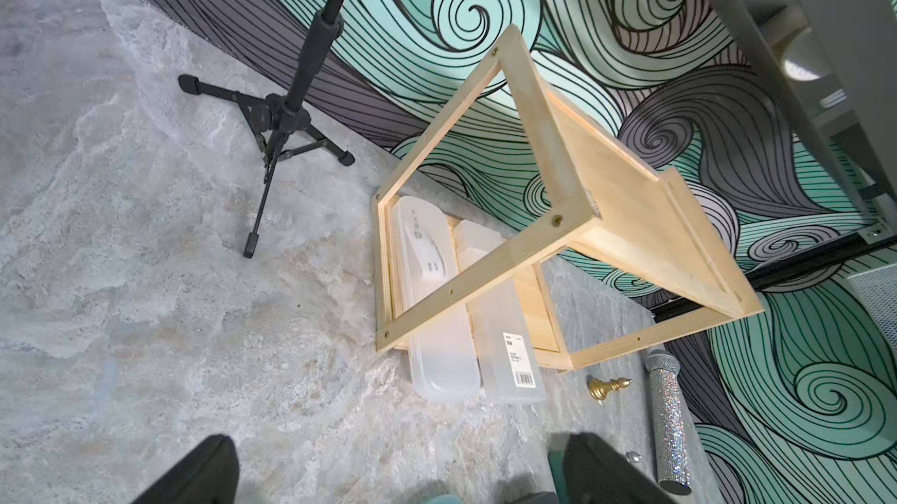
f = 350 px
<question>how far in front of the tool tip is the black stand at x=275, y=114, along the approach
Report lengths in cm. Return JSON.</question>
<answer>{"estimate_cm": 26.4}</answer>
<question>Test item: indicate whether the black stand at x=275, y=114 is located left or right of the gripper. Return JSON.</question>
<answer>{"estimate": "left"}</answer>
